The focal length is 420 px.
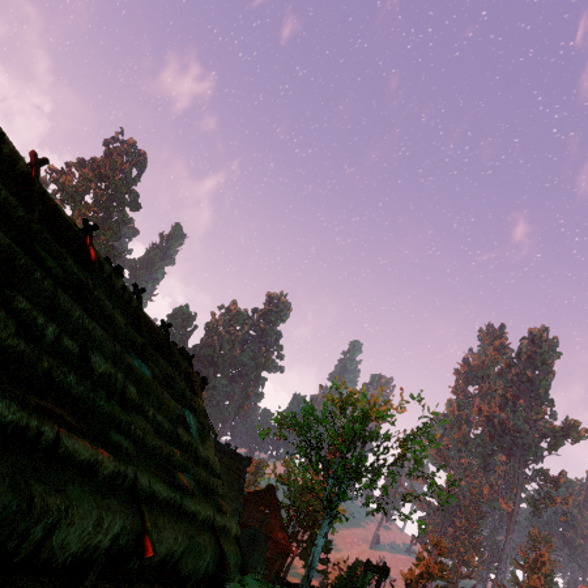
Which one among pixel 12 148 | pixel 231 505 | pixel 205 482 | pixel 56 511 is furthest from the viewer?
pixel 231 505

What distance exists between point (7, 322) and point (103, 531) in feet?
10.2

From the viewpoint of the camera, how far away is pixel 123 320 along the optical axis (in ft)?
30.1

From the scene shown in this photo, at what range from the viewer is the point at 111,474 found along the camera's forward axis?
5865 mm

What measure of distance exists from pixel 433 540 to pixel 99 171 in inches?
3123

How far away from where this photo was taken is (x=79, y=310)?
23.2 feet

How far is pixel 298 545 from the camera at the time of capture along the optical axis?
57.1m

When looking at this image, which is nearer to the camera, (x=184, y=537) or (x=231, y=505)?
(x=184, y=537)

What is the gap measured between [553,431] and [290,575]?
55.5m

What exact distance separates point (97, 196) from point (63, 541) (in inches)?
3196

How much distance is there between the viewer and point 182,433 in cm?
989

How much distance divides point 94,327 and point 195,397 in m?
5.93

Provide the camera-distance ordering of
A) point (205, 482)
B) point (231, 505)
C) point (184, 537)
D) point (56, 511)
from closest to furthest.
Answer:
point (56, 511) < point (184, 537) < point (205, 482) < point (231, 505)

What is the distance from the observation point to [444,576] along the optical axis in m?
48.4

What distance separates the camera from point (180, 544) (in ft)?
24.5

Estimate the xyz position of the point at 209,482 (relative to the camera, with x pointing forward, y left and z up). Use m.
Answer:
(10.61, 2.29, -5.13)

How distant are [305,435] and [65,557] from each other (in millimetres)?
27672

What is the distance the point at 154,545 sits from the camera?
607cm

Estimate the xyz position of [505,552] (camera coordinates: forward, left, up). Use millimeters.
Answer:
(72135, -37444, -46327)

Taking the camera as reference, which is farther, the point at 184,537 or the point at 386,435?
the point at 386,435

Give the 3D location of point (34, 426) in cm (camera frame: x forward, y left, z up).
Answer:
(456, 305, -157)

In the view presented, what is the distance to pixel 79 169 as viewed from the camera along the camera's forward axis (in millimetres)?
77508
